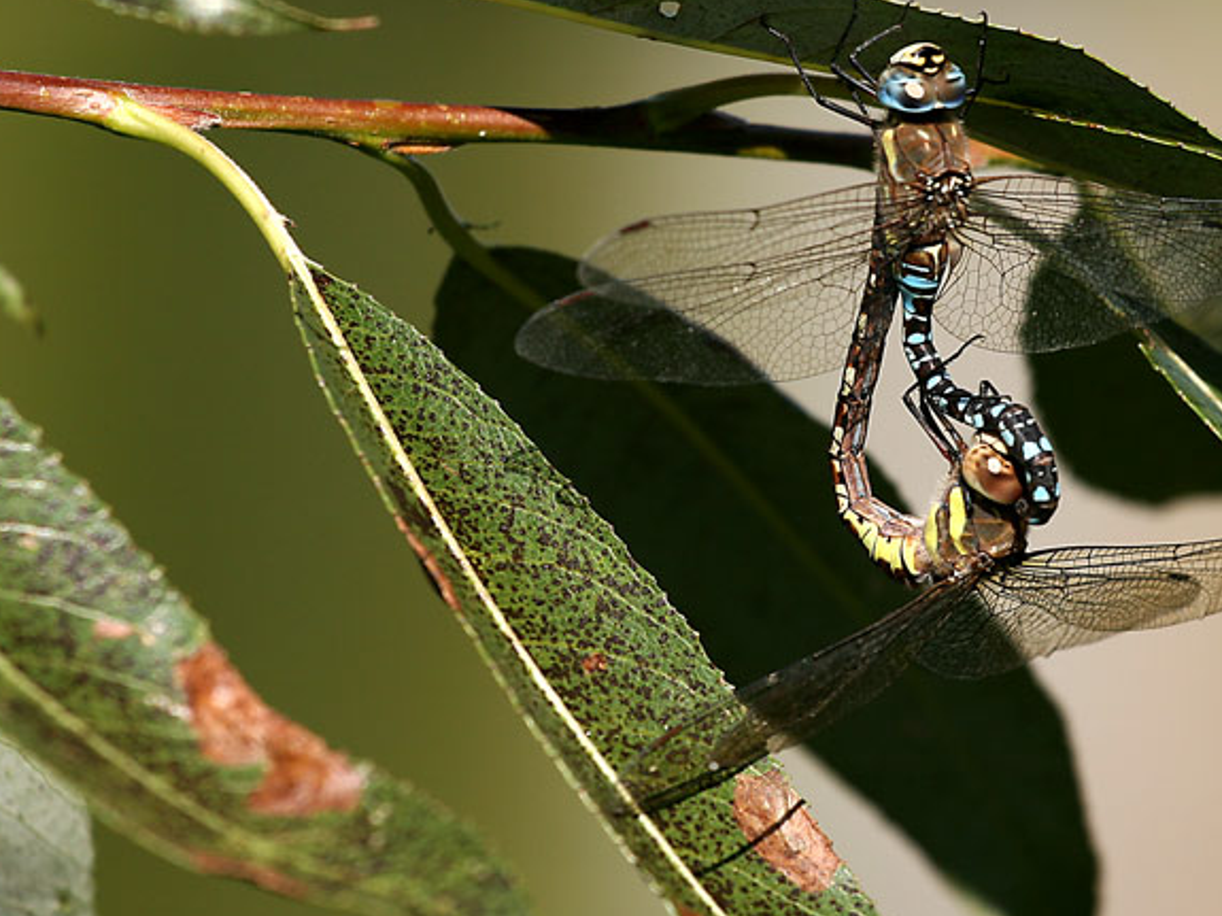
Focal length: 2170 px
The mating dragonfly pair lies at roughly 252 mm from the camera.
